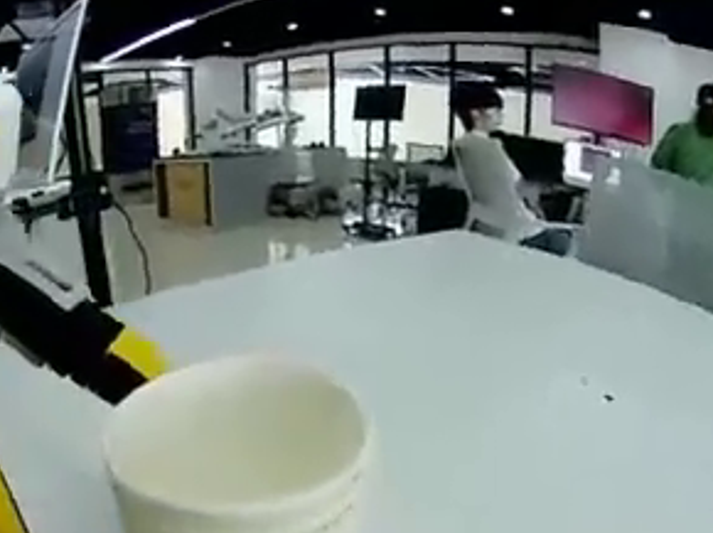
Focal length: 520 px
Seen from the camera, of pixel (515, 460) and pixel (652, 406) the further one is pixel (652, 406).
Measured from the camera, the closer of pixel (126, 65) and pixel (11, 377) is pixel (11, 377).
Seen from the camera, pixel (438, 155) lies at a depth of 5.10m.
The camera depth at pixel (178, 20) is 4.87m.
The depth of pixel (215, 212) is 4.64m.
The Euclidean distance from pixel (515, 460) to pixel (438, 155) measures 5.00m.
Between pixel (652, 406) and pixel (178, 20), the distance is 5.63m.
